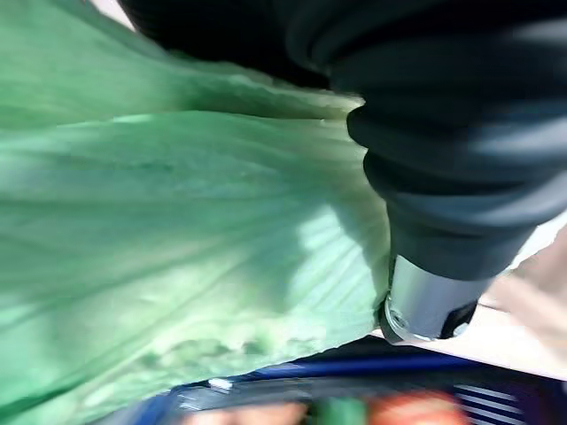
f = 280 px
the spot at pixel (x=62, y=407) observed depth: 3.0 inches
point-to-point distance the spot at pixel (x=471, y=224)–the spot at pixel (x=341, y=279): 2.0 inches
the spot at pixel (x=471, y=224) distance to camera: 2.4 inches
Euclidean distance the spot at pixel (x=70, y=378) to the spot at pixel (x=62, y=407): 0.3 inches
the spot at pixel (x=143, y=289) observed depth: 3.4 inches
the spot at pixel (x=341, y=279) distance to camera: 4.0 inches
